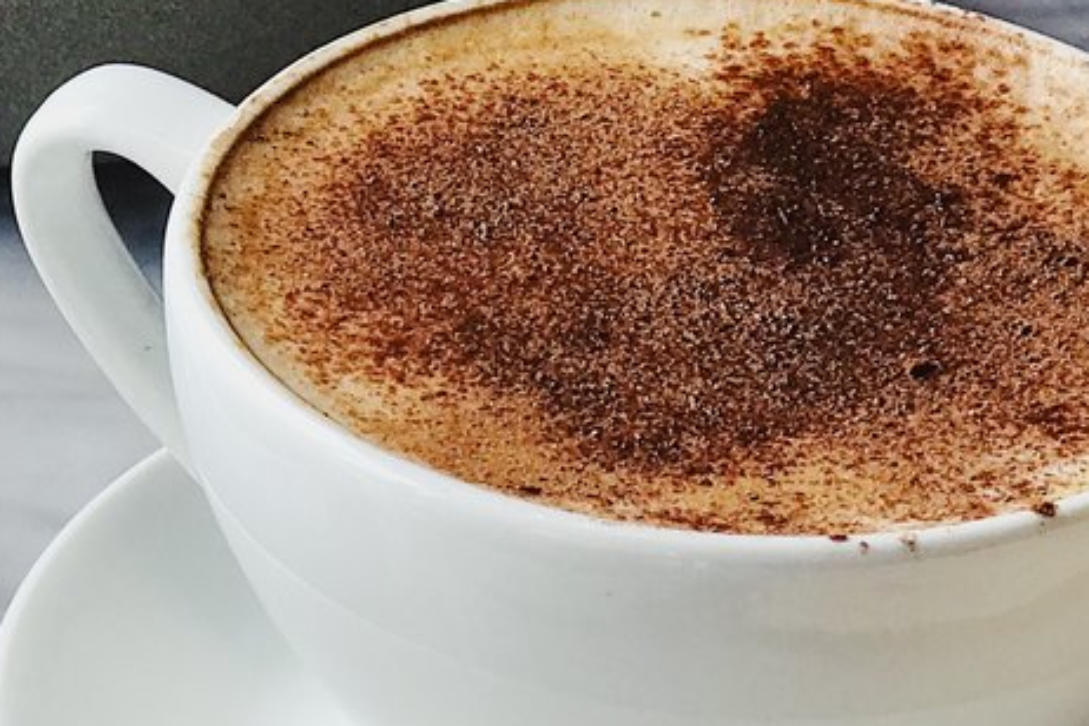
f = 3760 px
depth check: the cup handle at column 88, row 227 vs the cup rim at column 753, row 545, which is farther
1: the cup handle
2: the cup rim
1: the cup handle
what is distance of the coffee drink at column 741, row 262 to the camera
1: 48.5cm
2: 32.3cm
2: 32.3cm
